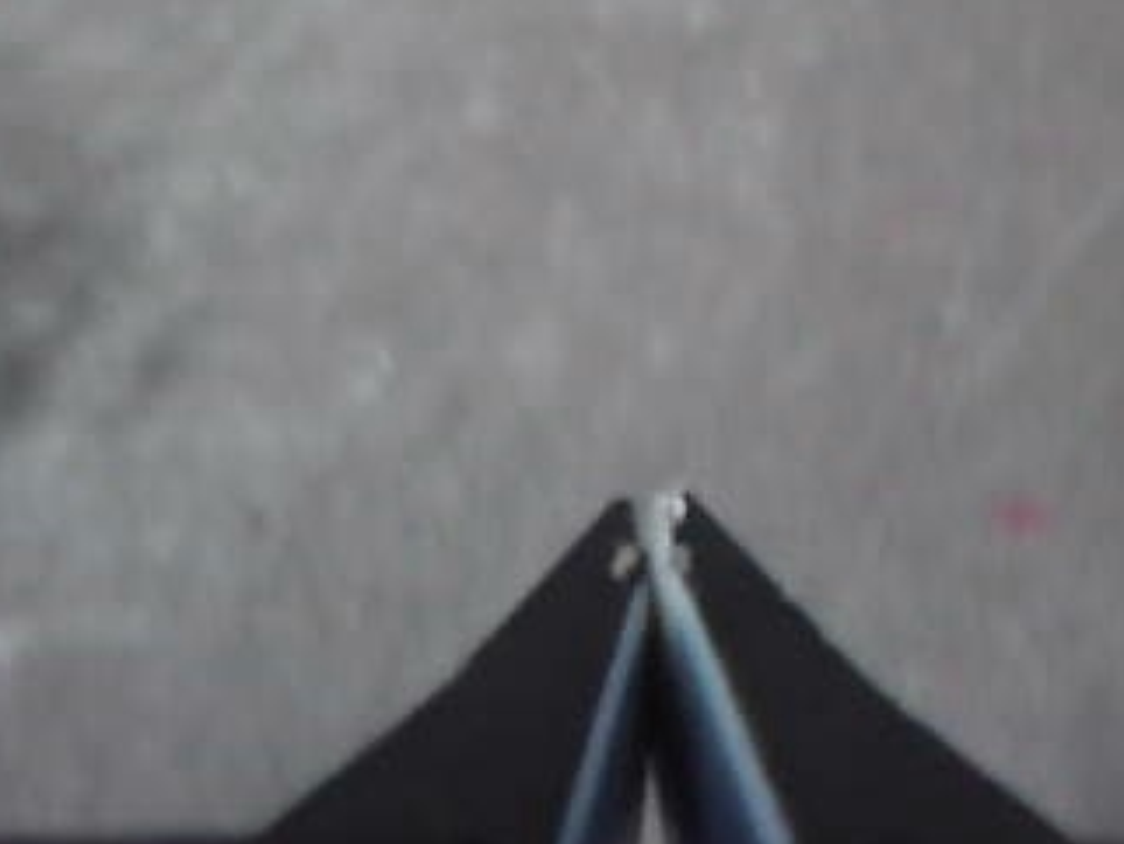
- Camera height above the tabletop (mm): 217
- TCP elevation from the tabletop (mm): 125
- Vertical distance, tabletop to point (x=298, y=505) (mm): 0
